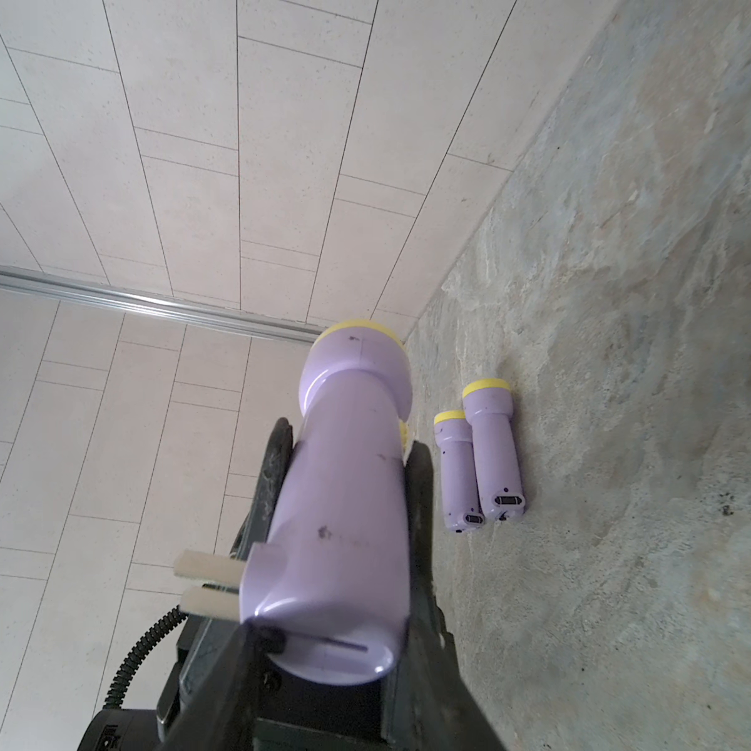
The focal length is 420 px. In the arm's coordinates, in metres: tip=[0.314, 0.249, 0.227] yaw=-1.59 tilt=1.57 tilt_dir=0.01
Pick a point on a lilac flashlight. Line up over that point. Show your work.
Lilac flashlight: pixel (487, 395)
Spot straight below the gripper: (360, 643)
Offset right in the image ≈ -0.074 m, after correcting for the viewing angle (in raw pixels, the point is right of the landing spot)
Offset up in the image ≈ 0.308 m
Image right, in the arm's axes = (cos(yaw), sin(yaw)) = (cos(-1.59), sin(-1.59)) = (-0.019, -1.000)
Image up, in the arm's axes = (-sin(yaw), cos(yaw)) = (1.000, -0.019)
Move = offset right × image right + offset up × image up = -0.074 × (-0.019, -1.000) + 0.308 × (1.000, -0.019) = (0.309, 0.068) m
Goal = tip + move = (0.314, 0.249) + (0.309, 0.068) = (0.623, 0.317) m
Length of the move = √(0.309² + 0.068²) = 0.316 m
Already lined up (within 0.02 m)? 0.316 ≥ 0.02, so no
